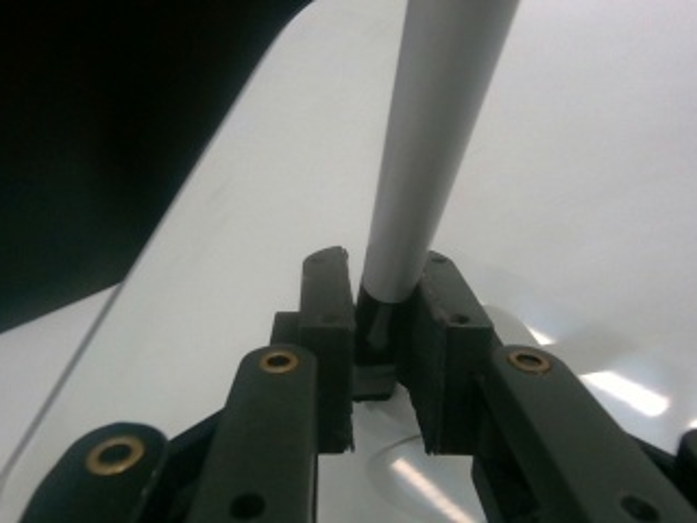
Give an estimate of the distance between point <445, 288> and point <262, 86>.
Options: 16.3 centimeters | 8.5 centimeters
16.3 centimeters

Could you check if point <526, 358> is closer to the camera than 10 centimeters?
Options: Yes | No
Yes

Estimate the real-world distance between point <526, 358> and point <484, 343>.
0.6 centimeters

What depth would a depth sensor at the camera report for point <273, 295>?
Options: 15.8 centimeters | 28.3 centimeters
15.8 centimeters

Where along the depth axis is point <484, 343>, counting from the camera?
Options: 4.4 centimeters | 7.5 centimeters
7.5 centimeters

